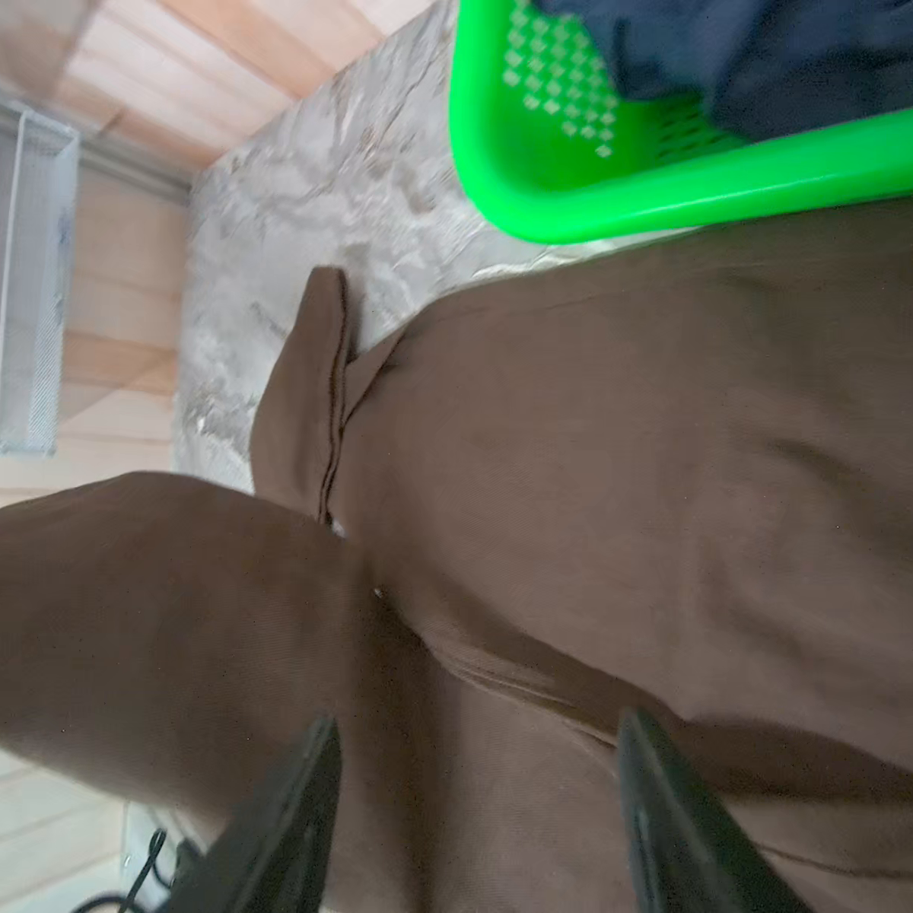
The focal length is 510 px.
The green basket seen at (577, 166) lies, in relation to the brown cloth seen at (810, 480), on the left side of it in the image.
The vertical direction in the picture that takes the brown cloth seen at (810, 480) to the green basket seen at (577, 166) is up.
